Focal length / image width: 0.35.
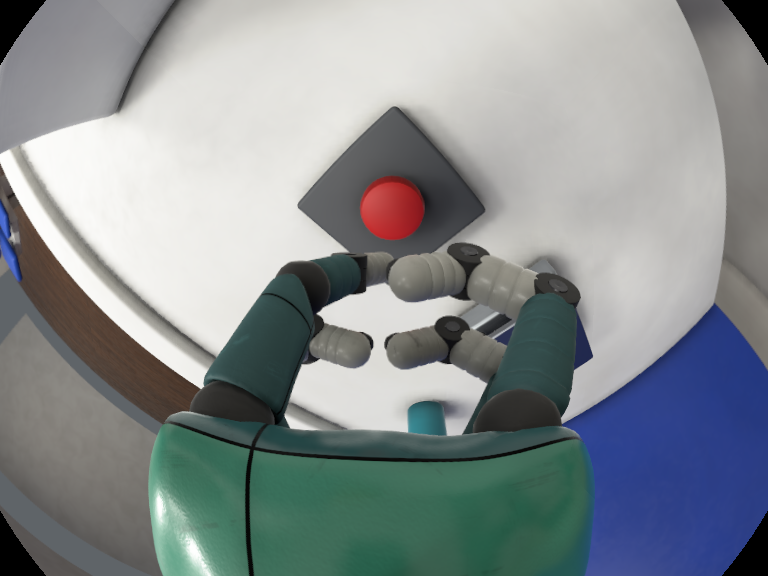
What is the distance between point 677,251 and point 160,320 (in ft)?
2.755

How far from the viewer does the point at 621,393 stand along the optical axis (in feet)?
1.461

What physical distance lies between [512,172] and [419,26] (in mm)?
154

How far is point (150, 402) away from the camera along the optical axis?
96.50 inches

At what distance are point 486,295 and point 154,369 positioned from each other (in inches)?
121.29

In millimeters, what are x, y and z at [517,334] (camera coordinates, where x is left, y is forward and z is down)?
(-34, 63, 12)

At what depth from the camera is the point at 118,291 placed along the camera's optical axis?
27.3 cm

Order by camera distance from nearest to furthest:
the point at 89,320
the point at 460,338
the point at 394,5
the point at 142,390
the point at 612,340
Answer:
the point at 460,338, the point at 394,5, the point at 612,340, the point at 89,320, the point at 142,390

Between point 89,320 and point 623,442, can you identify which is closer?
point 623,442

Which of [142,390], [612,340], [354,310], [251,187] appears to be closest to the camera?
[251,187]

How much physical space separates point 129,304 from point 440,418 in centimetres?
53.3

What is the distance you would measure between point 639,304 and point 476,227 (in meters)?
0.351

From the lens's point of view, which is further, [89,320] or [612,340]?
[89,320]

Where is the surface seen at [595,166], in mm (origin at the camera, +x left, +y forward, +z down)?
(-219, 196, -126)

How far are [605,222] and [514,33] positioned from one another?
22.5cm

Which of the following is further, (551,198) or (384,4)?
(551,198)

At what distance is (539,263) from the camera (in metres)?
0.251

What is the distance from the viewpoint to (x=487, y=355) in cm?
10.1

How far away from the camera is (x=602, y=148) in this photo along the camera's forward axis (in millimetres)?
183

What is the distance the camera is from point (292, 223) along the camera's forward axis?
244 mm

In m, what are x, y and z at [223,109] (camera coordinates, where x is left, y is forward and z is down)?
(0.146, 0.175, -0.163)

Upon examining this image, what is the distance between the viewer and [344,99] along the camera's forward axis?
7.06 inches

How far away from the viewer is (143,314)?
11.71 inches
